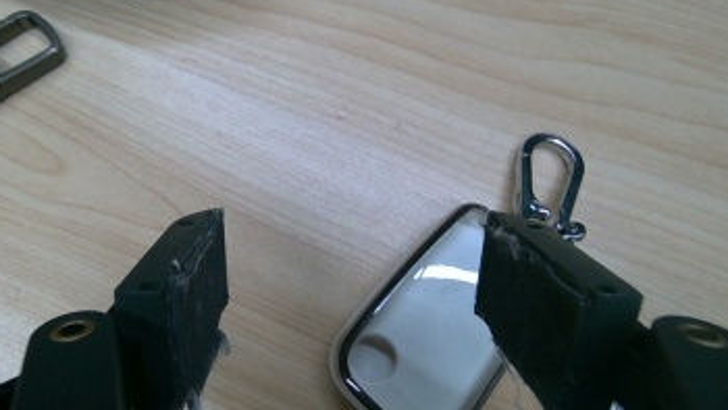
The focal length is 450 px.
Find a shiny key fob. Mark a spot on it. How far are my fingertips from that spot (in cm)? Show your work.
Where the fingertips would meet: pixel (351, 253), depth ≈ 11.2 cm
Shiny key fob: pixel (414, 356), depth ≈ 12.5 cm
Ahead = object depth - fingertip depth = 12.5 - 11.2 = 1.3 cm
Right of the fingertips ≈ 1.9 cm
Down from the fingertips ≈ 2.9 cm
Total distance = √(ahead² + right² + down²) = √(1.3² + 1.9² + 2.9²) = 3.7 cm
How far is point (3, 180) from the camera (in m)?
0.140
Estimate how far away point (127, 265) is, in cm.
13.6
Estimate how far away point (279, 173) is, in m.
0.147
